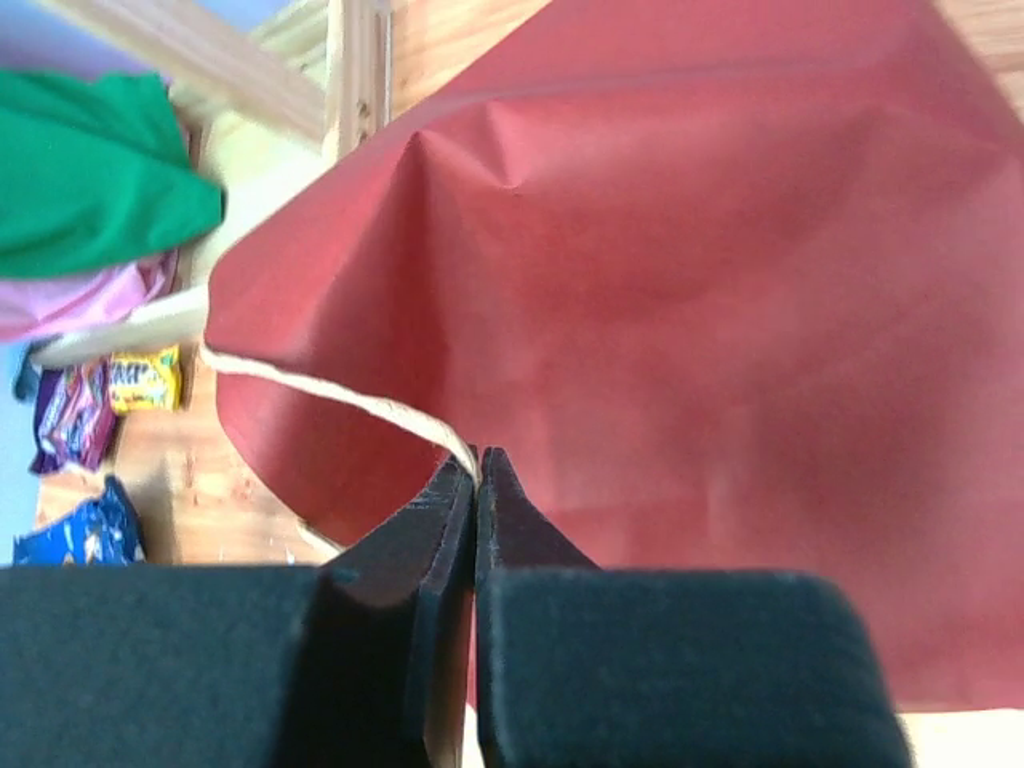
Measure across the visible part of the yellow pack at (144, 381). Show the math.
True span ≈ 5.6 cm
Edge pixels: (142, 353), (147, 408)
Span in the image = √((147 − 142)² + (408 − 353)²) = 55 px
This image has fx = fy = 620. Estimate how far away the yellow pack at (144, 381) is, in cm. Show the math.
Distance = focal length × true span / span in the image = 620 × 5.6 / 55 = 63.1 cm
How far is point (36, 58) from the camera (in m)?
0.613
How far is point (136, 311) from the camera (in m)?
0.574
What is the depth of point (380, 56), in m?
0.490
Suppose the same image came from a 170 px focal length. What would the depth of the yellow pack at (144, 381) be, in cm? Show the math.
Distance = focal length × true span / span in the image = 170 × 5.6 / 55 = 17.3 cm
